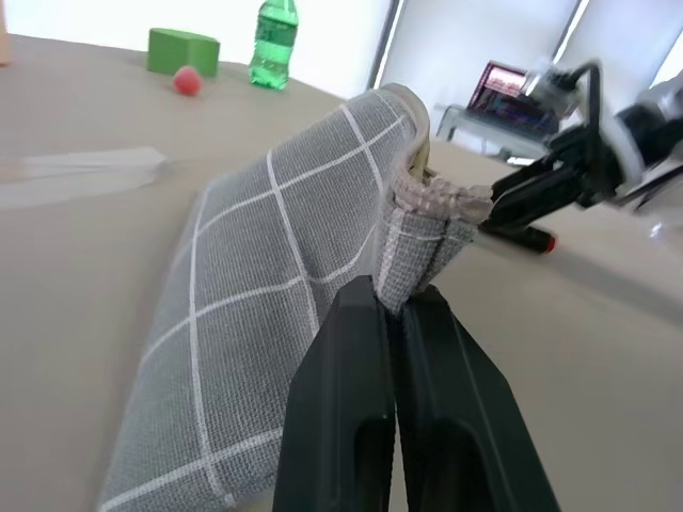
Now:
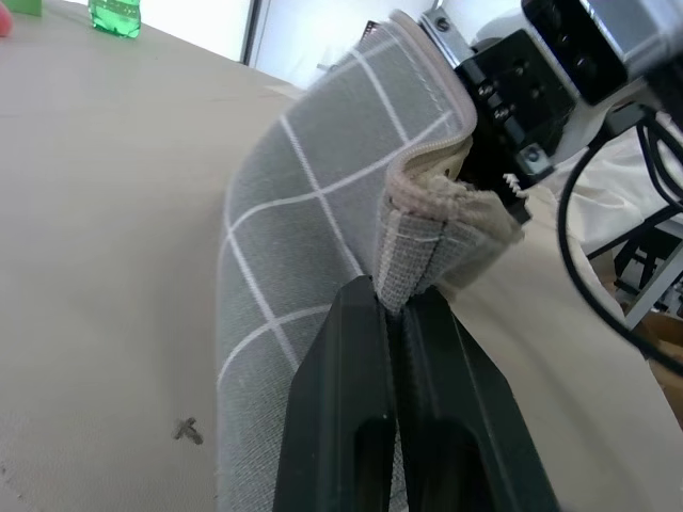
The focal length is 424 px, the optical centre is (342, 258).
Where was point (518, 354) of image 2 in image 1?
[639, 392]
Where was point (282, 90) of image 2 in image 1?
hidden
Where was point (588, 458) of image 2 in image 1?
out of view
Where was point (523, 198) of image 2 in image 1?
moved
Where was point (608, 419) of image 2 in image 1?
out of view
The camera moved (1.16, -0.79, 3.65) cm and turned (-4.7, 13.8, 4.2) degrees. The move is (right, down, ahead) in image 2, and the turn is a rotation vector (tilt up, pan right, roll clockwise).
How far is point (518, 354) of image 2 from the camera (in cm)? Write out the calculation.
In image 1: (639, 392)
Lens distortion: small
Without the rotation = (639, 392) rotated by (4.7, -13.8, -4.2) degrees = (509, 325)
Disparity in y = 325 - 354 = -29 px
Pixels from centre = 325 - 258 = 67 px
Depth = (focal length * move down - pixels from centre * move ahead) / disparity = (424 * (-0.79) - 67 * 3.65) / (-29) = (-334.96 - 244.55) / (-29) = -579.51 / (-29) = 20.0 cm
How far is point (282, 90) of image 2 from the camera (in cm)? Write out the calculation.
In image 1: hidden, so can't triangulate
Estimated depth ≈ 62.4 cm
